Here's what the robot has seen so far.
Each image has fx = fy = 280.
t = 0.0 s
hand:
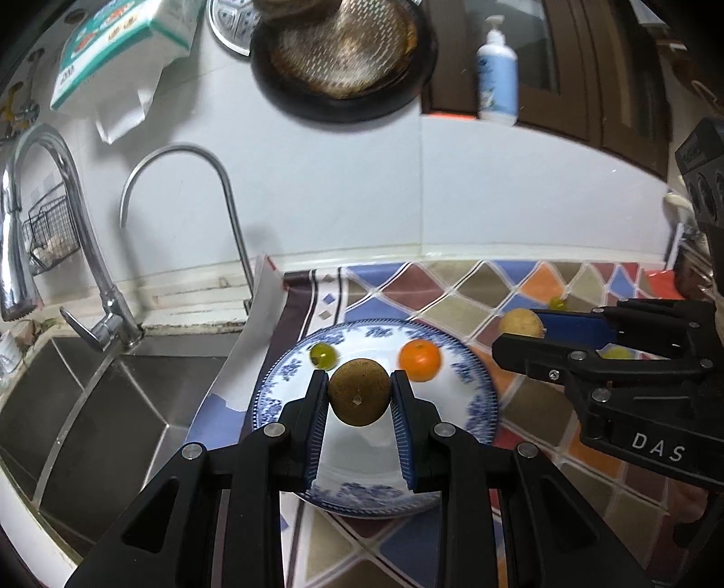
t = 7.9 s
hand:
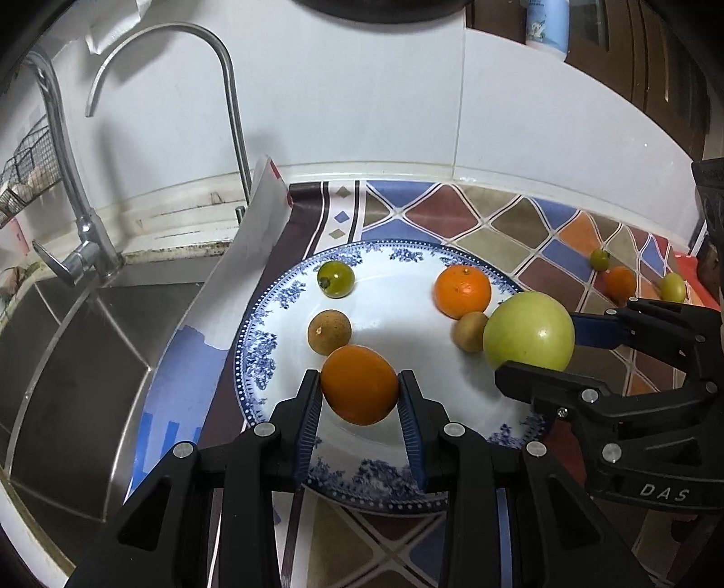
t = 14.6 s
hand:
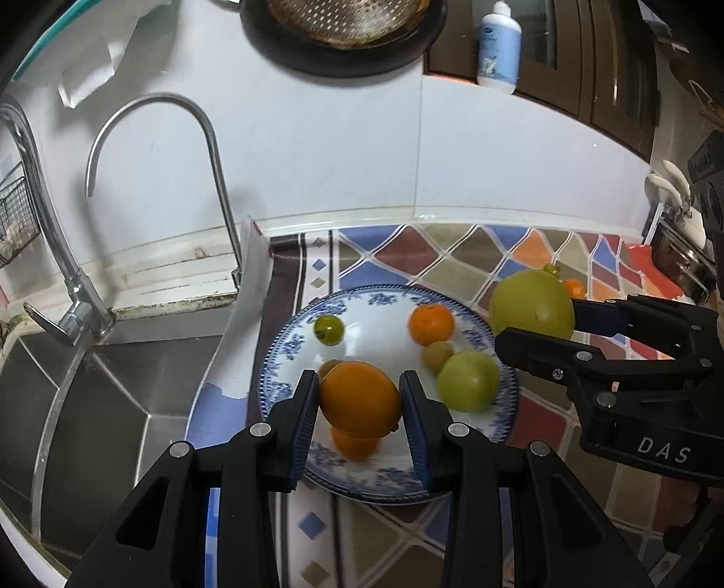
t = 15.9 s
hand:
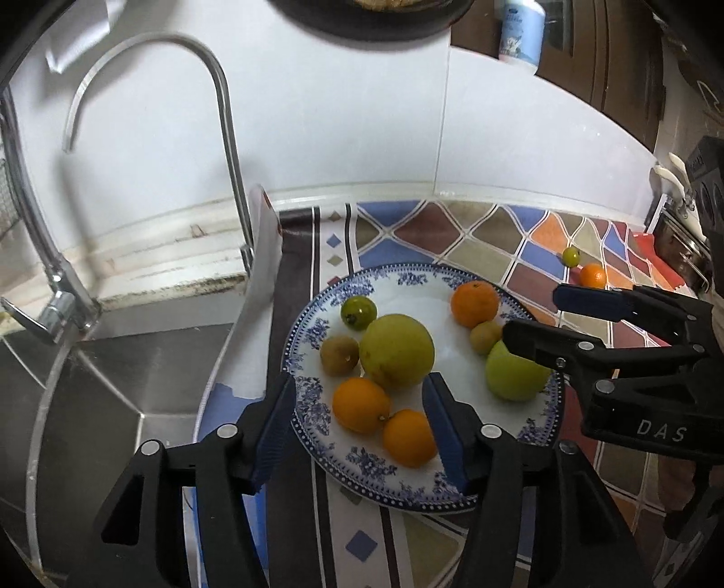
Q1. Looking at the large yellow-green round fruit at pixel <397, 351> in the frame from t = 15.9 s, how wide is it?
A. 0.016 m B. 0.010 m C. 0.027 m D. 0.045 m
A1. D. 0.045 m

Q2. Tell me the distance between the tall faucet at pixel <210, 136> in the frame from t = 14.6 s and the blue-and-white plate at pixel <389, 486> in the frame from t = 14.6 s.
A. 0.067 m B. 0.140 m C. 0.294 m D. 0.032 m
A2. C. 0.294 m

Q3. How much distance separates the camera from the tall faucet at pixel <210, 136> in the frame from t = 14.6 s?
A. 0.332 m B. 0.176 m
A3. B. 0.176 m

